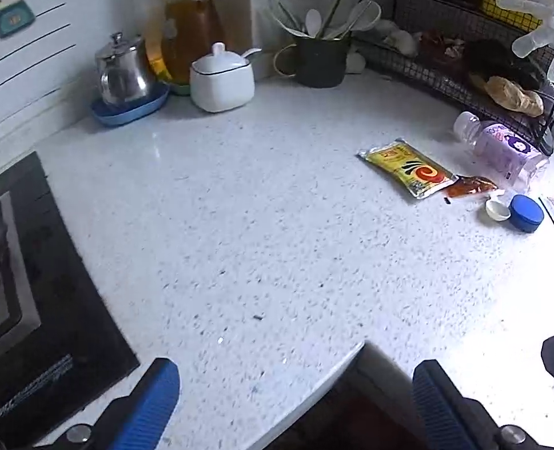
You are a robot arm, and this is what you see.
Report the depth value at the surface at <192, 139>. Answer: The depth is 42 cm.
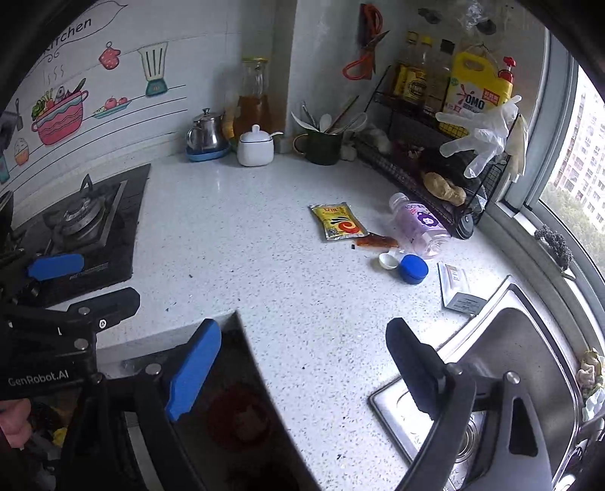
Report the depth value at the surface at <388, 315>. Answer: The depth is 25 cm.
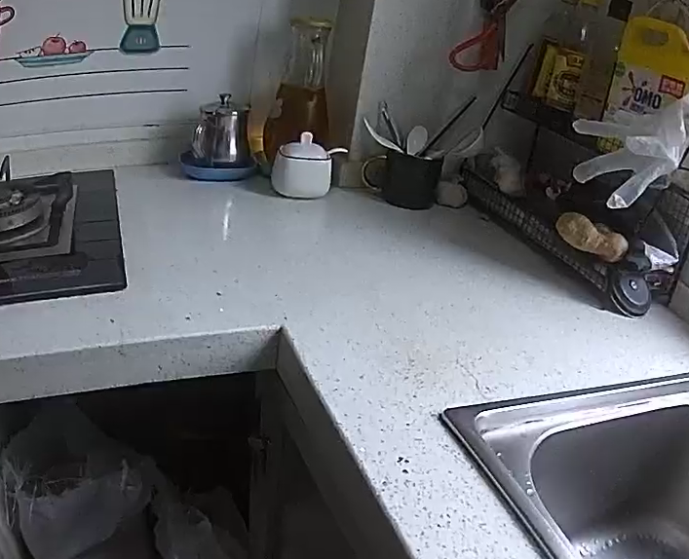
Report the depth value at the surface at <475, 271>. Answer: The depth is 71 cm.
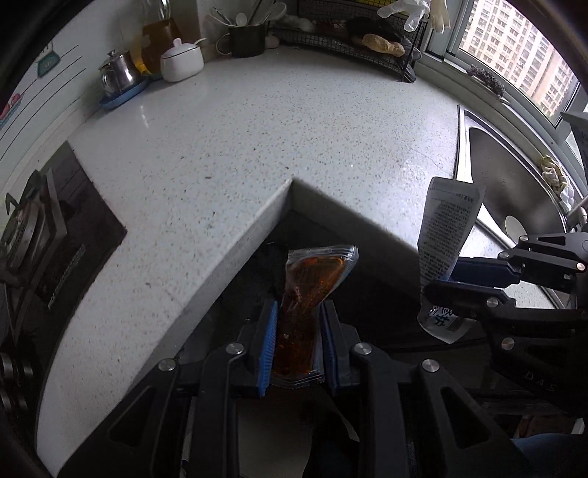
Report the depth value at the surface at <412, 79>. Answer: The depth is 34 cm.
